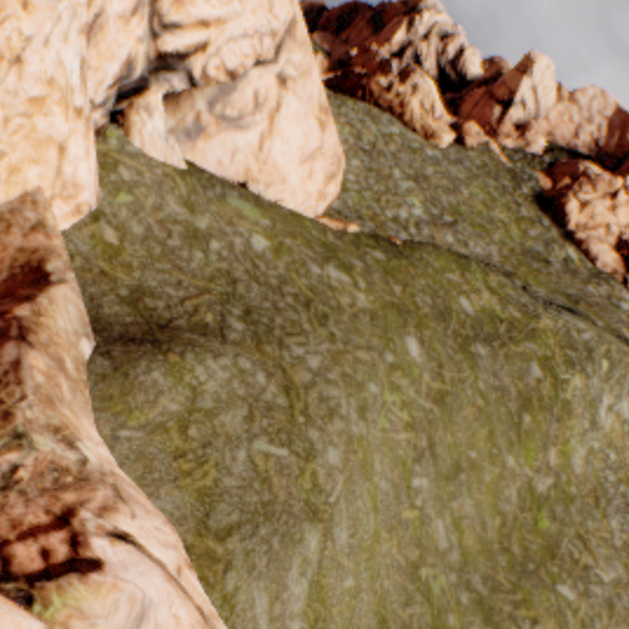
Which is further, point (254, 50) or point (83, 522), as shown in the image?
point (254, 50)

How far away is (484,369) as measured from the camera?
33.7 m

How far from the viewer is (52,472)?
13.9 metres

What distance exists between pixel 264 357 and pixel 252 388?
1.60 metres

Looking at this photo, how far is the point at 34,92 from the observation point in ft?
63.1

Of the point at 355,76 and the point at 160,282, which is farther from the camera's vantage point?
the point at 355,76

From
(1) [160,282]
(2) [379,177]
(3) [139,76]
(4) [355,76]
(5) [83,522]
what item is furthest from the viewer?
(4) [355,76]

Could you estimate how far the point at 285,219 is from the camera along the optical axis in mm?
31134

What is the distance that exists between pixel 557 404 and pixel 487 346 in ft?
15.9

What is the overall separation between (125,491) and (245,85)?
19.8m

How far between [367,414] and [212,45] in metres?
13.2

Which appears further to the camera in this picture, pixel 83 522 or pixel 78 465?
pixel 78 465

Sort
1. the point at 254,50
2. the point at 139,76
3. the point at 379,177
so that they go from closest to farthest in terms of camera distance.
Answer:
the point at 139,76 < the point at 254,50 < the point at 379,177

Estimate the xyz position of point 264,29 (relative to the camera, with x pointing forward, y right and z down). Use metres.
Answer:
(29.19, -1.91, -9.52)

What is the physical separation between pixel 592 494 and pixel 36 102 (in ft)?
96.9

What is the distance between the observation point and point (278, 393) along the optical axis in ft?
69.1

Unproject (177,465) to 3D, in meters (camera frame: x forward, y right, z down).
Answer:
(17.26, -3.26, 3.60)

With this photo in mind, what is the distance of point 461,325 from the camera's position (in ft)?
113

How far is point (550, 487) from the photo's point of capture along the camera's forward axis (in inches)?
1306

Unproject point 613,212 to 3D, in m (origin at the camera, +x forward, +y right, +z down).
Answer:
(72.49, 26.22, -8.09)

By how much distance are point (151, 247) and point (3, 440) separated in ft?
36.3

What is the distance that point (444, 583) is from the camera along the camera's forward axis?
23917 millimetres

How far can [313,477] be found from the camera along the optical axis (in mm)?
19813
